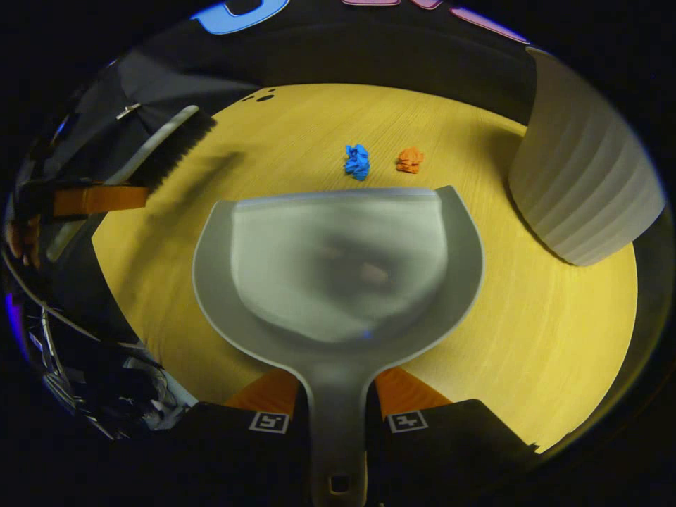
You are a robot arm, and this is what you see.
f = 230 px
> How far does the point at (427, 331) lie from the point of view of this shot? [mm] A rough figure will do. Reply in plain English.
Approximately 121 millimetres.
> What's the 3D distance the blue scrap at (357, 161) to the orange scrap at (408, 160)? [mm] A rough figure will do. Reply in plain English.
Around 59 millimetres, point to point.
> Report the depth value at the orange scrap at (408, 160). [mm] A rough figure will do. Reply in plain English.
I'd say 227 millimetres.
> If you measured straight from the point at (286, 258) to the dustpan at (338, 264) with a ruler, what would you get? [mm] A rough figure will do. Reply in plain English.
I'd say 43 millimetres.
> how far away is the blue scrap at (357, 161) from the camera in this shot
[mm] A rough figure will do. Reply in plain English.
It's about 228 millimetres away.
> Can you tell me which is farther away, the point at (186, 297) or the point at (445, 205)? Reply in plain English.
It's the point at (186, 297).
